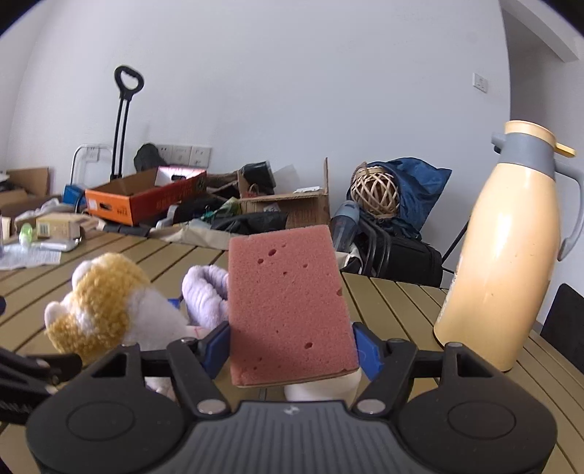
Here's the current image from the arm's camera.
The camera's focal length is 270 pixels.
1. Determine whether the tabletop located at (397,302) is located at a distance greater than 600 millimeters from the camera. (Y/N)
N
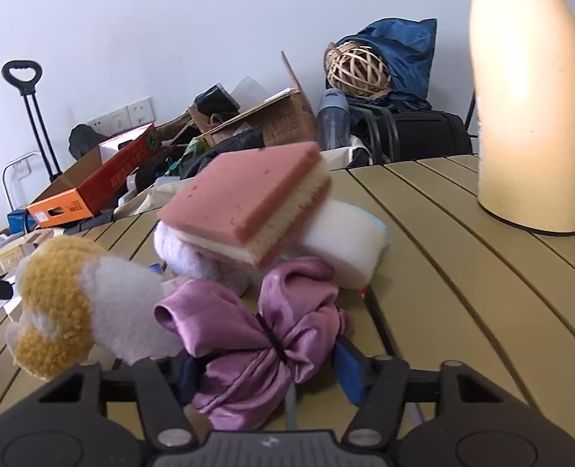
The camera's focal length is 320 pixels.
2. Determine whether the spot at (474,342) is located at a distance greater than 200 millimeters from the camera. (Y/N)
N
